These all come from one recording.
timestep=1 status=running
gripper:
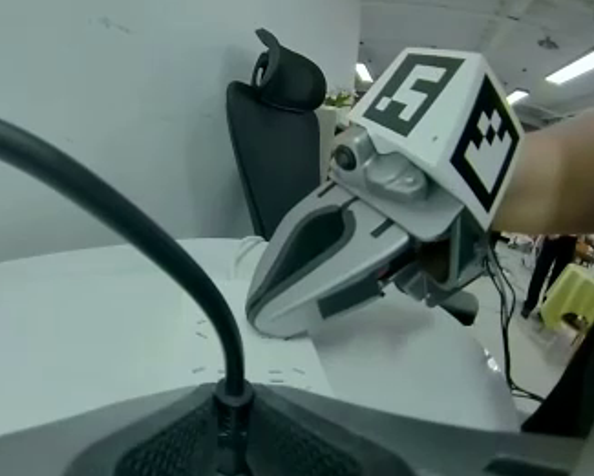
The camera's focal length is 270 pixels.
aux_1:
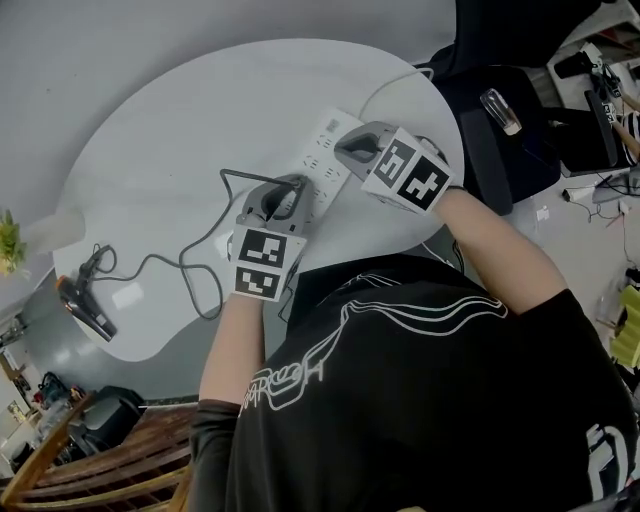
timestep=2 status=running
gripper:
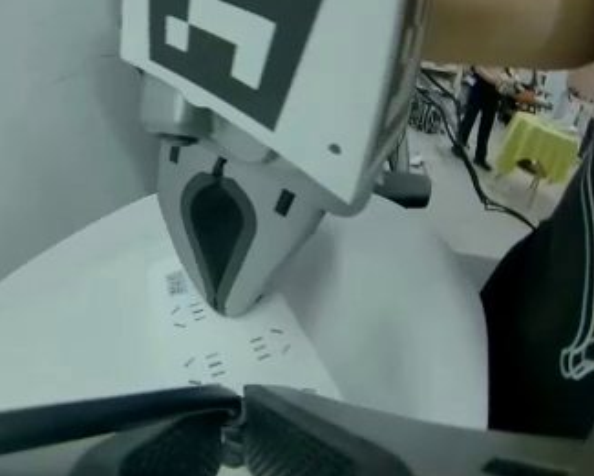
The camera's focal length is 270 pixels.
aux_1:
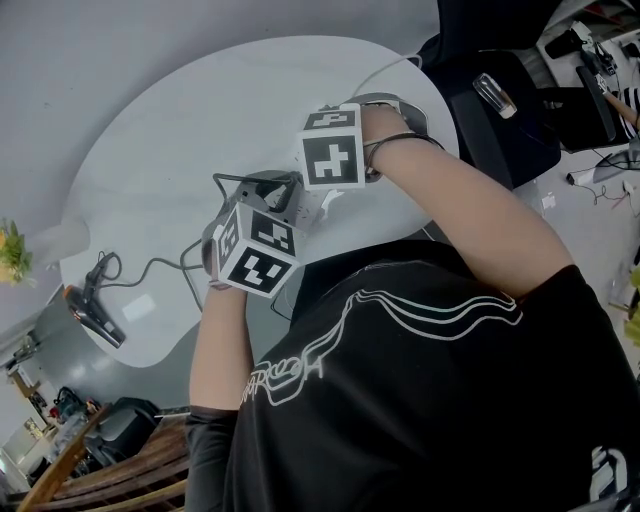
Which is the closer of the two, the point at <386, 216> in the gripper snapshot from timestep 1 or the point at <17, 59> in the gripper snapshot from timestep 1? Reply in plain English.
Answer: Looks like the point at <386, 216> in the gripper snapshot from timestep 1.
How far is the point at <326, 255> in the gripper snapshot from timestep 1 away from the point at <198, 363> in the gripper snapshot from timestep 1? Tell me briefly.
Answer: 9.8 cm or so.
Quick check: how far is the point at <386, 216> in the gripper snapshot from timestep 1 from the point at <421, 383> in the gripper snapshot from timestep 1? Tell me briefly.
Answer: About 14.6 cm apart.
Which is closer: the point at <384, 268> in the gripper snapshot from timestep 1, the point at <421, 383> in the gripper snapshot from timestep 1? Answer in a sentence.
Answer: I'd say the point at <384, 268> in the gripper snapshot from timestep 1.
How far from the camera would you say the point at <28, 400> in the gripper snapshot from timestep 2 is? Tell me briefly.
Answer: 12.9 cm from the camera.
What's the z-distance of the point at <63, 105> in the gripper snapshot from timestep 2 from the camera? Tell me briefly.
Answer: About 34.3 cm.
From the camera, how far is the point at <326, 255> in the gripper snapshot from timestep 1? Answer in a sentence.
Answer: Its depth is about 16.5 cm.
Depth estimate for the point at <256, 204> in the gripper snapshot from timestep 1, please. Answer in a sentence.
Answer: The point at <256, 204> in the gripper snapshot from timestep 1 sits about 59.0 cm away.
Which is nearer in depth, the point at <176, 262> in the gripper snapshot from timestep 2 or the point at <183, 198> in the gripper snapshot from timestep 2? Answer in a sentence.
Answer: I'd say the point at <183, 198> in the gripper snapshot from timestep 2.
